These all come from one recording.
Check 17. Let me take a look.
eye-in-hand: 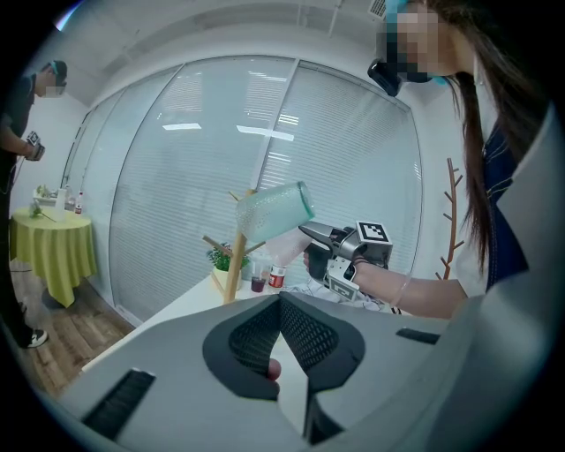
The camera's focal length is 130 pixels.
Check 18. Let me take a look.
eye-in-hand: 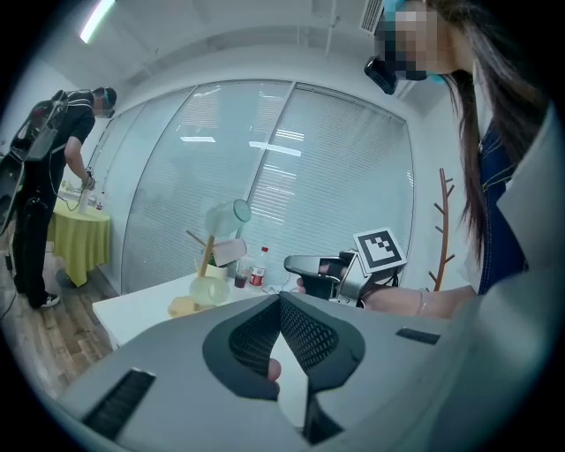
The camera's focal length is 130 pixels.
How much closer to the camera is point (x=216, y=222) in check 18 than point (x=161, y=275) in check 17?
0.311 m

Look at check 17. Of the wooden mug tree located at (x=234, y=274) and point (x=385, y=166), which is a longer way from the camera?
Point (x=385, y=166)

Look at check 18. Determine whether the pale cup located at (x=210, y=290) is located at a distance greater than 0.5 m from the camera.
No

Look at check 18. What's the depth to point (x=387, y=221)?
0.721 m

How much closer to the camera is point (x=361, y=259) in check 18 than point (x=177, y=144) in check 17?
0.435 m

